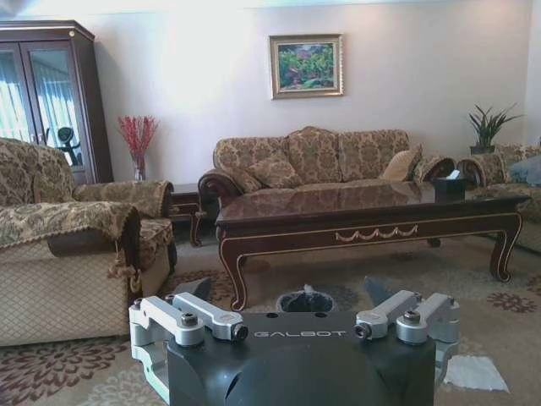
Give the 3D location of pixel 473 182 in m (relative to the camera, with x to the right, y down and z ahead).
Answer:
(1.672, -0.213, 2.744)

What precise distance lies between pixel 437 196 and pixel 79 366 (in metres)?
1.991

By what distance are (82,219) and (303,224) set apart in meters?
1.004

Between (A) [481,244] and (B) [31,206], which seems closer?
(B) [31,206]

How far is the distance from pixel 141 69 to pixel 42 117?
1.053 meters

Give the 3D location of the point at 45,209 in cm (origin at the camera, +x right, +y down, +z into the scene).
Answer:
(-91.6, 0.6, 133.6)

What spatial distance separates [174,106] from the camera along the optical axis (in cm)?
355.0

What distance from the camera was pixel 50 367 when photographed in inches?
55.01

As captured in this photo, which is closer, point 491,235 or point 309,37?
point 491,235

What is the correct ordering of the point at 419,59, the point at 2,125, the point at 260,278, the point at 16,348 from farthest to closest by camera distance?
the point at 419,59
the point at 2,125
the point at 260,278
the point at 16,348

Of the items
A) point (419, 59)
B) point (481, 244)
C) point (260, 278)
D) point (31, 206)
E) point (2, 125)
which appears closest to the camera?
point (31, 206)

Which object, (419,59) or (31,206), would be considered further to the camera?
(419,59)

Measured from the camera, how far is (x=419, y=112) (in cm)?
377.8

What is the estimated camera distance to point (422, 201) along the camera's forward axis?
1.802 metres

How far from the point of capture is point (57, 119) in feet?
10.299

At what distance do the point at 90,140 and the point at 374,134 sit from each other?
2.829m

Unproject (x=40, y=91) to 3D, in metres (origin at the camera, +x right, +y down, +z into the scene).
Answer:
(-2.149, -1.081, 3.073)

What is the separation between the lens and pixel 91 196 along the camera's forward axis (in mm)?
2210

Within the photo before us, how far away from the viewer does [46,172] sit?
195.6cm

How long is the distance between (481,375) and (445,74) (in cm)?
351.9

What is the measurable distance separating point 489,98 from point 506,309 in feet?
10.257

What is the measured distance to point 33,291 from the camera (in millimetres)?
1467

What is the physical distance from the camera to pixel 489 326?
1.483 metres
